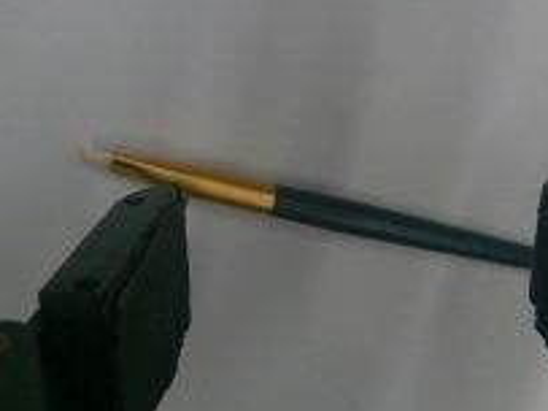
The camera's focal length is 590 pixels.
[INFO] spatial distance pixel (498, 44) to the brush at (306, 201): 61 millimetres
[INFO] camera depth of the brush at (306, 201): 141 millimetres
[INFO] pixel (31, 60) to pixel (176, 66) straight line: 30 millimetres
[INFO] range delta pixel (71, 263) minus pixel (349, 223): -72 millimetres
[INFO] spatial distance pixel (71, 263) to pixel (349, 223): 84 millimetres
